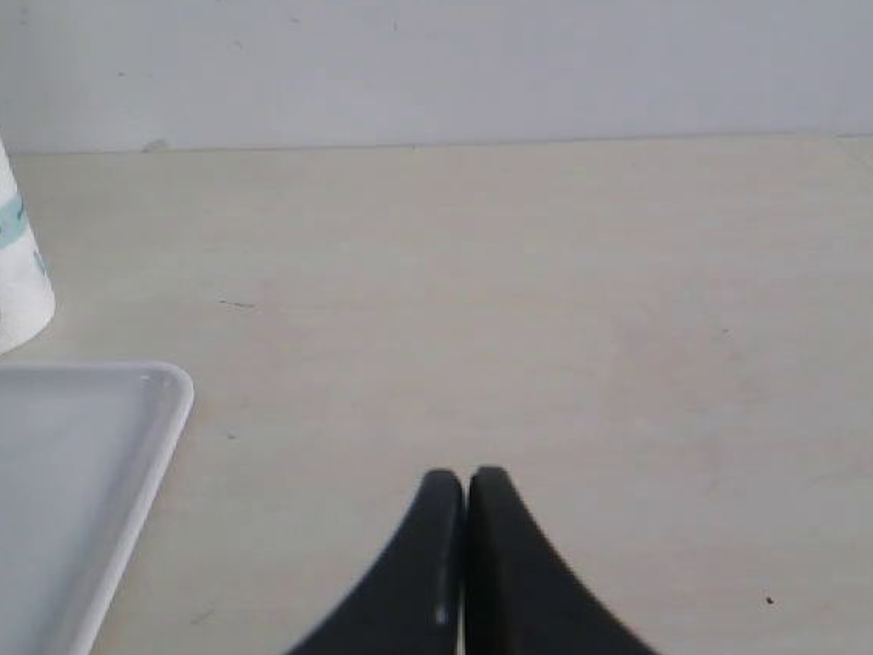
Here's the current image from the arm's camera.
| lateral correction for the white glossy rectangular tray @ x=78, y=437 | Left. |
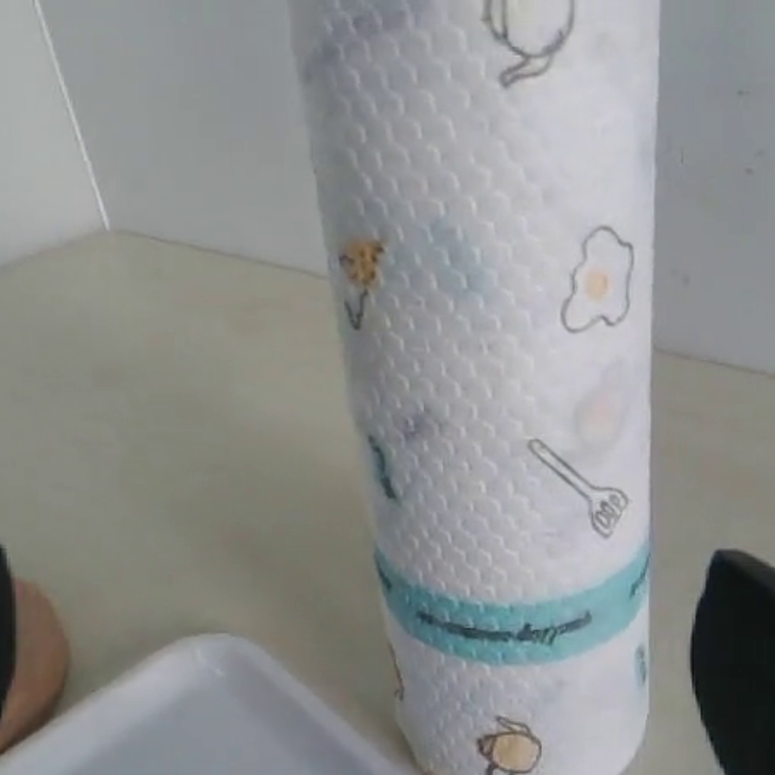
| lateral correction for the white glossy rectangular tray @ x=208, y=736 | Left. |
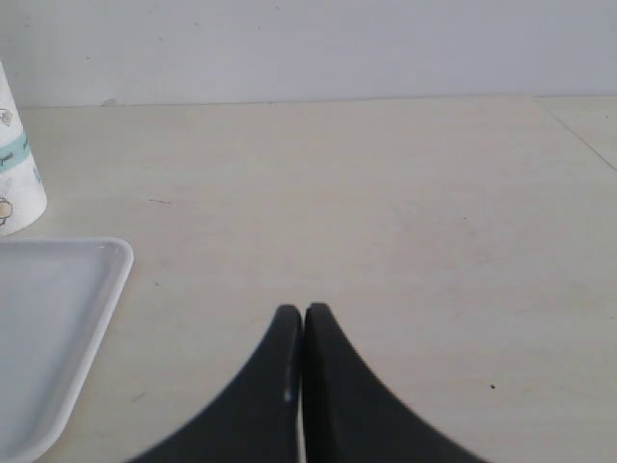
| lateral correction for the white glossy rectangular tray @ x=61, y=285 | Left. |
